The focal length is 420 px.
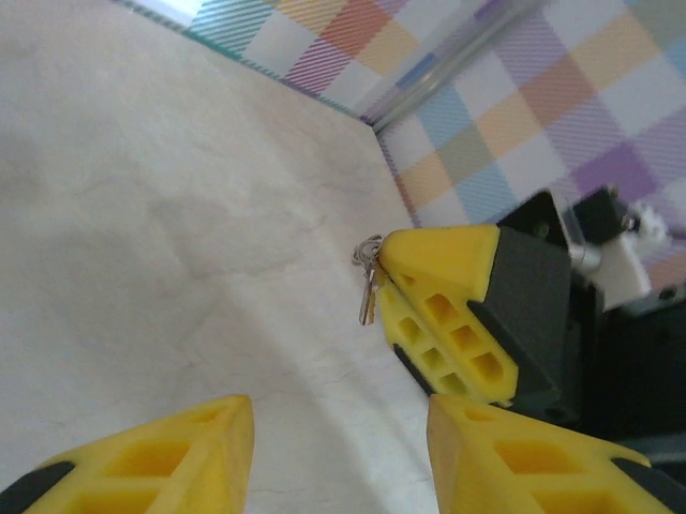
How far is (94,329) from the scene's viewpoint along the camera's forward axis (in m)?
0.297

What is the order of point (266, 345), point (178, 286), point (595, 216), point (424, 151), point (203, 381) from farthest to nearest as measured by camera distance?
1. point (424, 151)
2. point (266, 345)
3. point (178, 286)
4. point (203, 381)
5. point (595, 216)

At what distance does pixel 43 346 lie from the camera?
27.0 cm

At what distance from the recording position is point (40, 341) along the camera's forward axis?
269mm

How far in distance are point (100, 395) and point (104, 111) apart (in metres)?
0.262

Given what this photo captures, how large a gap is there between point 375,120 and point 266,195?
0.453m

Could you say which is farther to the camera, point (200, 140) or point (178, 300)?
point (200, 140)

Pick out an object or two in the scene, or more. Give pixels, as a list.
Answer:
- key (368,295)

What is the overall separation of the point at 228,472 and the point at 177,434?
0.038 ft

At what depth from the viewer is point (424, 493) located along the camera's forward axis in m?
0.454

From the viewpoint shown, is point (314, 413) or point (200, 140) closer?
point (314, 413)

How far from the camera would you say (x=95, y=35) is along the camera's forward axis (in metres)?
0.427

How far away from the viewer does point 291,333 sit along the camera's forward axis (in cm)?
42.8

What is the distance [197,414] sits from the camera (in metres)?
0.080

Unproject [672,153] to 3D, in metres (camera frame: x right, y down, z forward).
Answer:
(0.465, -0.145, 0.577)

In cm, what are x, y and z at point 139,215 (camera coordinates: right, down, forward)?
(-17.2, -3.7, 36.6)

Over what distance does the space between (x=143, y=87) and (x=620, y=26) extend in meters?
0.676

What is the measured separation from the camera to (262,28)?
0.603 metres
